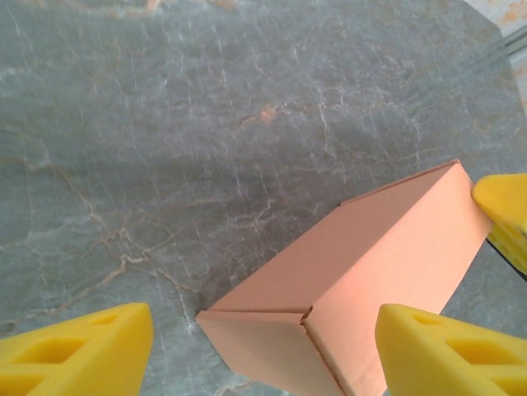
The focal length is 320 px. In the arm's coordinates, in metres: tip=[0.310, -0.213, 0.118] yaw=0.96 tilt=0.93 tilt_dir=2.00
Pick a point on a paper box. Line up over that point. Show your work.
Paper box: pixel (370, 256)
Going straight down, the gripper lands at: (158, 312)
Offset right in the picture ≈ 0.056 m
Offset up in the picture ≈ 0.022 m
Picture right, in the arm's axes = (cos(yaw), sin(yaw)) = (cos(0.96), sin(0.96)) = (0.574, 0.819)
Picture up, in the arm's axes = (-sin(yaw), cos(yaw)) = (-0.819, 0.574)
Move = offset right * picture right + offset up * picture up = 0.056 * (0.574, 0.819) + 0.022 * (-0.819, 0.574) = (0.014, 0.058) m
New position = tip + move = (0.310, -0.213) + (0.014, 0.058) = (0.324, -0.155) m
Distance to move = sqrt(0.014^2 + 0.058^2) = 0.060 m
Lined up before moving (within 0.02 m)? 0.060 >= 0.02, so no
